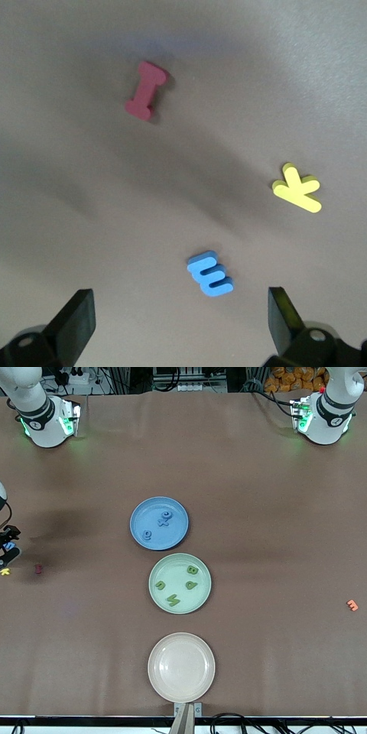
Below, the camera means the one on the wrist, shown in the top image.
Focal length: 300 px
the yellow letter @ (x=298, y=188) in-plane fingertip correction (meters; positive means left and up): (-0.072, +0.055)
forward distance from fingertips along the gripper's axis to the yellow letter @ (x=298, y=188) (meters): 0.026
